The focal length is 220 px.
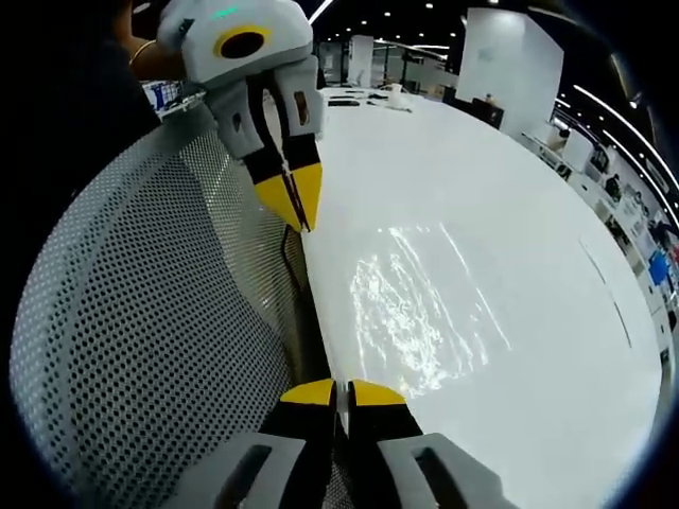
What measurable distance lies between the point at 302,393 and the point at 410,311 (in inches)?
4.94

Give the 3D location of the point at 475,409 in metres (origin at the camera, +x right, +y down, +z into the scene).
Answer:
(0.109, 0.111, 0.131)

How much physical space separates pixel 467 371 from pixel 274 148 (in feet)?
0.73

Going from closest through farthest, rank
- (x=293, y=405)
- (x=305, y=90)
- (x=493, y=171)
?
(x=293, y=405) < (x=305, y=90) < (x=493, y=171)

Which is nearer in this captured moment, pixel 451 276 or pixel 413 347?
pixel 413 347

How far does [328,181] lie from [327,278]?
0.556 ft

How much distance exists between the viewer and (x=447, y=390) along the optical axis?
0.468 ft

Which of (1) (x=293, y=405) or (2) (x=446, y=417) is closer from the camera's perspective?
(1) (x=293, y=405)

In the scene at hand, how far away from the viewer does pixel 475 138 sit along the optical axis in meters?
0.60

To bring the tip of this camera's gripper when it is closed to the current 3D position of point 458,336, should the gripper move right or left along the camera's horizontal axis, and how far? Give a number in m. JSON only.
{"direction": "right", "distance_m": 0.093}

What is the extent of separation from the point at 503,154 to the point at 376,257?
0.73m

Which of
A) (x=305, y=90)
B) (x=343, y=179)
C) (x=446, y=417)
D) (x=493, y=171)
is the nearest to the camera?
(x=305, y=90)

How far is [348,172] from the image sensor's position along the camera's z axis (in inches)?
12.79

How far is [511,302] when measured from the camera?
0.19 m

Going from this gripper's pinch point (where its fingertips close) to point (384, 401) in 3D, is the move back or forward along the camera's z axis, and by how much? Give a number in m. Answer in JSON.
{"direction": "back", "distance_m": 0.044}

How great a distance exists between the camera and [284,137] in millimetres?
125

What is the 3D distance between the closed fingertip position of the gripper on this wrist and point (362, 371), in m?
0.03

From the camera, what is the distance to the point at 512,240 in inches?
10.08

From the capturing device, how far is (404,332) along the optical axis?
17.4 centimetres

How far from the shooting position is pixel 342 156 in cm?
36.4

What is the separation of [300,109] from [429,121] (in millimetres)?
776

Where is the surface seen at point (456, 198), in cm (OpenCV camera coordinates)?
(18.1, -11.4, 30.2)

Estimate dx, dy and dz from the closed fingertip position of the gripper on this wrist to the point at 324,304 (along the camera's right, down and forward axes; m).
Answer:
(-0.025, -0.028, 0.059)

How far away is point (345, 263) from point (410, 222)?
0.10m

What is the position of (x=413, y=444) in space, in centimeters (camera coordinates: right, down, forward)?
(2.3, 5.3, 5.1)

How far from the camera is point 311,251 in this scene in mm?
221
